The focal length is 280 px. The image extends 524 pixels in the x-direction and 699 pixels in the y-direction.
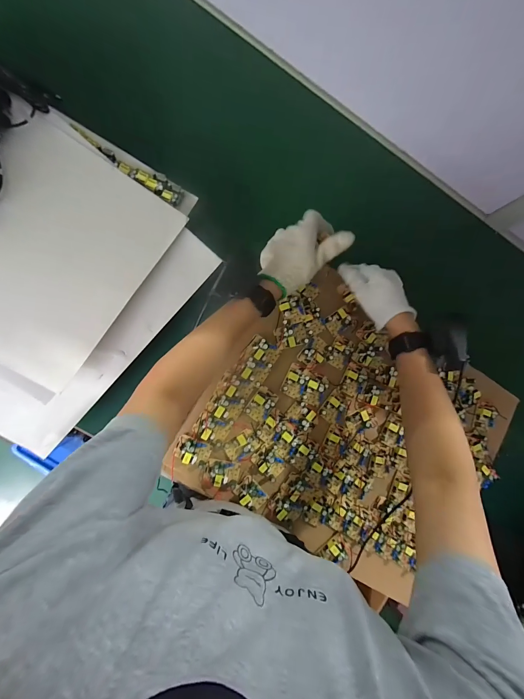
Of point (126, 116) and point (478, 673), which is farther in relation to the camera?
point (126, 116)

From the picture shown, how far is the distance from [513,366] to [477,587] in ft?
2.503

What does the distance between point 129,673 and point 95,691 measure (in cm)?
1.6

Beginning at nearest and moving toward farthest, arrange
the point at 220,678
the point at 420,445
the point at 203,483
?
the point at 220,678, the point at 420,445, the point at 203,483

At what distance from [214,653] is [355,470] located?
0.342 m

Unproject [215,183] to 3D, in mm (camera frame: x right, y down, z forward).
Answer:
(-127, -447, 766)

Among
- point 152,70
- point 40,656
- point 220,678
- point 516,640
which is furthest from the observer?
point 152,70

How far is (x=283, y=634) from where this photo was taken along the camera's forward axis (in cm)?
20.7

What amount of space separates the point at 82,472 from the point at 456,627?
0.295 metres

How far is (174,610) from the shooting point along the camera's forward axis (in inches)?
7.52

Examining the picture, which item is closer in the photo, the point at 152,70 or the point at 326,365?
the point at 326,365

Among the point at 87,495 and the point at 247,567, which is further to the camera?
the point at 247,567

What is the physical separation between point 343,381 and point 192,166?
648mm

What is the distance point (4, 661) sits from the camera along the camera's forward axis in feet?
0.424

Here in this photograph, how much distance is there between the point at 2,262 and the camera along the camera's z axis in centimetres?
38.5

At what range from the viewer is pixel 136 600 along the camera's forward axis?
188mm

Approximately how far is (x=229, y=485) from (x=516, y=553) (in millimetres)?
735

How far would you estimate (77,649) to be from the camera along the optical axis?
5.89 inches

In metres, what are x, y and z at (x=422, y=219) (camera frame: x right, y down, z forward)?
(0.381, -0.309, 0.676)

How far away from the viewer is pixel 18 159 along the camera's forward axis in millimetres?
413

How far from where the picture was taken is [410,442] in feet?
1.150

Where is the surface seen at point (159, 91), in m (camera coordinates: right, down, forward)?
(-0.215, -0.540, 0.595)

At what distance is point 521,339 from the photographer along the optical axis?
0.749 meters
